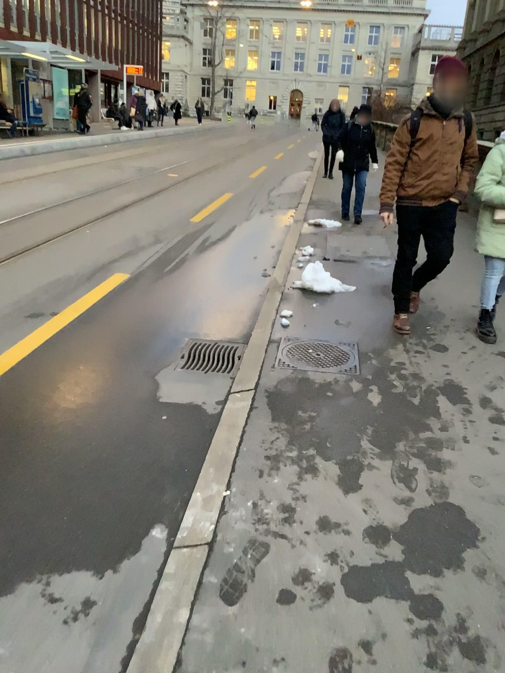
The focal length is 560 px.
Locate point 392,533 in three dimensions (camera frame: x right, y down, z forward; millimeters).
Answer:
(515, 751, 2053)

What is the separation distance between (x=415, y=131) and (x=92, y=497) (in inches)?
117

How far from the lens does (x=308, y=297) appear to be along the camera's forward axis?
4707 mm

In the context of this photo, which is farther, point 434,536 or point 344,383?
point 344,383

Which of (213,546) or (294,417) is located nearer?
(213,546)

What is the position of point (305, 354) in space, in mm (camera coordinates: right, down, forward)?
(345, 166, 3600)

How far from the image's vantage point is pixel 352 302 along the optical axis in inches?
181

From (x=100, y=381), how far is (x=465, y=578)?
222 centimetres

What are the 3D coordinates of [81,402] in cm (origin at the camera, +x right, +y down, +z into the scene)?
(-93, 40, 306)

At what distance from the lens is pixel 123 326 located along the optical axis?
416cm

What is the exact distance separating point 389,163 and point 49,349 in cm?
259

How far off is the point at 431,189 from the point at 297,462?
7.16 feet

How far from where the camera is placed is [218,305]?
470 cm

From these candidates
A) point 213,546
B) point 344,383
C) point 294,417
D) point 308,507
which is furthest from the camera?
point 344,383

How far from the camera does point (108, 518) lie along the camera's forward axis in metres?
2.20

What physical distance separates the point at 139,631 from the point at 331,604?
0.60m

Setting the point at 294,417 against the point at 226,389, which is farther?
the point at 226,389

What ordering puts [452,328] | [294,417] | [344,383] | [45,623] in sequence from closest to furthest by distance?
1. [45,623]
2. [294,417]
3. [344,383]
4. [452,328]

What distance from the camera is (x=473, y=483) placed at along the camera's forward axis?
7.64 ft

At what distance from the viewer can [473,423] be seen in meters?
2.81

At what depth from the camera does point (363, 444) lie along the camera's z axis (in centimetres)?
262

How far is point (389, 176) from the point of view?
3775 millimetres

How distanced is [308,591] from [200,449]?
3.31ft
